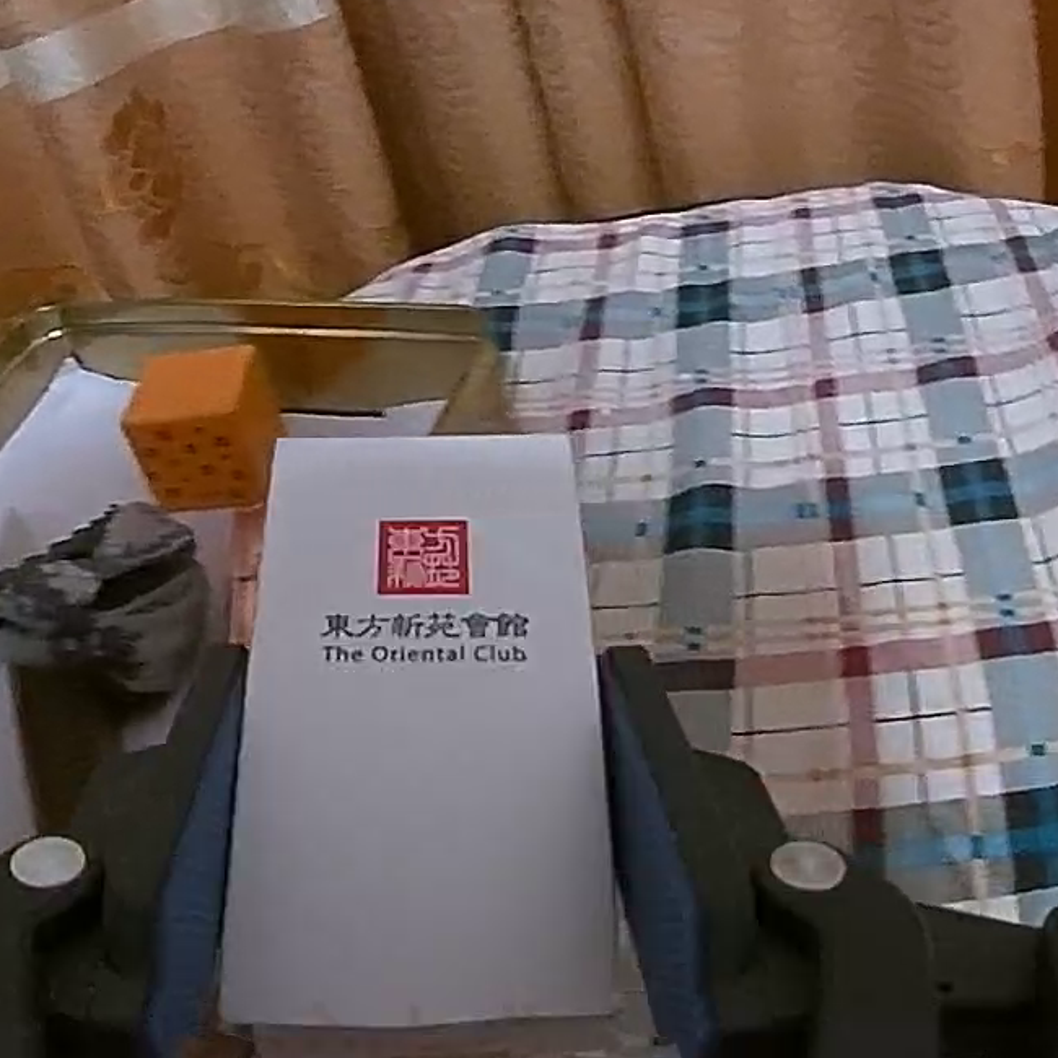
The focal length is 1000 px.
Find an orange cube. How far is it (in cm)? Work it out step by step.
Location: (204, 419)
Edge pixels: (193, 353), (211, 508)
Size in pixels = √((211 − 193)² + (508 − 353)²) = 156 px
Real size ≈ 5.1 cm
Distance from the camera = focal length × real size ÷ size in pixels = 1000 × 5.1 ÷ 156 = 32.7 cm
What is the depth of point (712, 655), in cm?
23.7
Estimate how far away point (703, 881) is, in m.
0.075
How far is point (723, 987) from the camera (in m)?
0.067
